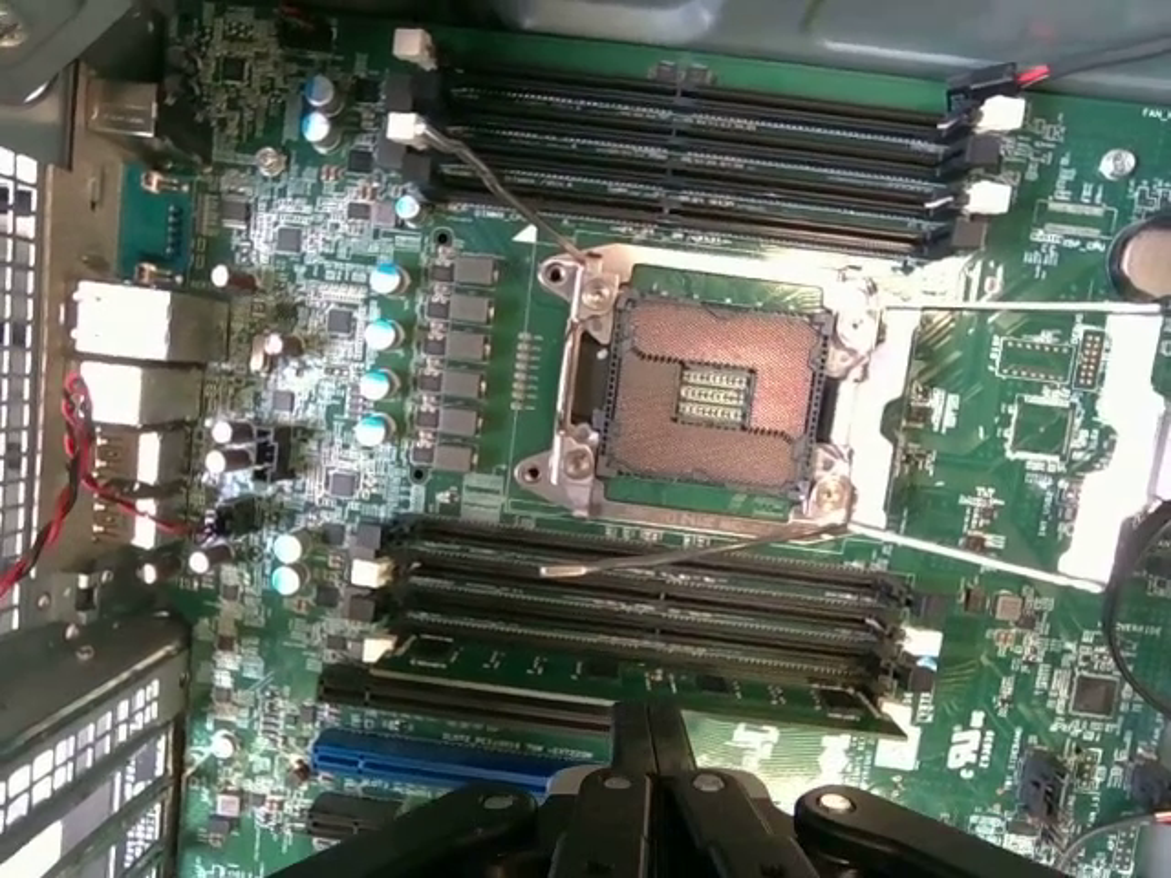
Does a band rising from the image's bottom edge touch the ram before it touches the empty processor socket? Answer: Yes
Rotate this image 180 degrees: would the ram then appear higher than the empty processor socket? Answer: Yes
In a selfie-style mirrored version of this photo, is the ram on the right side? Answer: No
